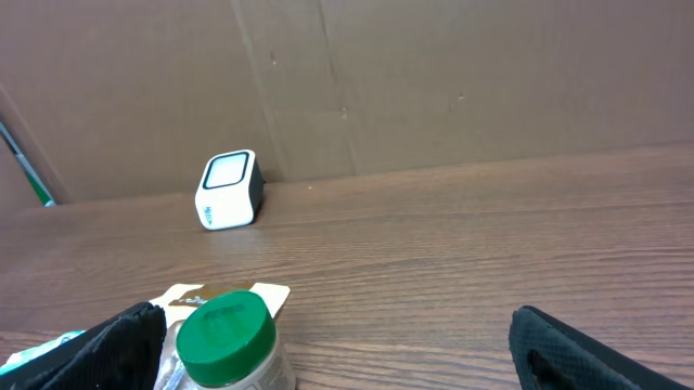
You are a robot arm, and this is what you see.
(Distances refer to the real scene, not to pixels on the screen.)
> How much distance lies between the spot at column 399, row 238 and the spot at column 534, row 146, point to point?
0.305 metres.
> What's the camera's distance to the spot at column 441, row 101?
0.575 metres.
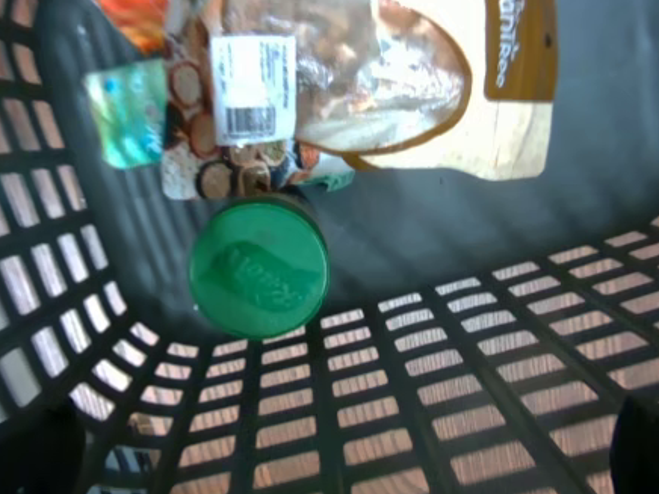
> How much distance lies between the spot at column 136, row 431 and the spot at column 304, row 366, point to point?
0.086 metres.
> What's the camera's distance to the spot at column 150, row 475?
0.202 metres.
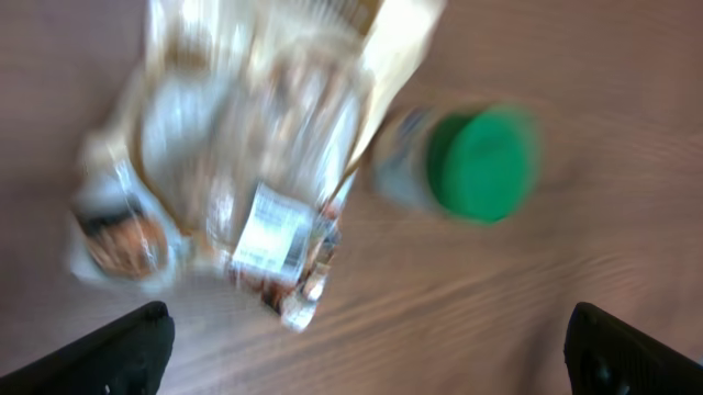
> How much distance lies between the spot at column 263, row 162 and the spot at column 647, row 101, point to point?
0.483 metres.
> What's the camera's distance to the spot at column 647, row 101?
0.428 metres.
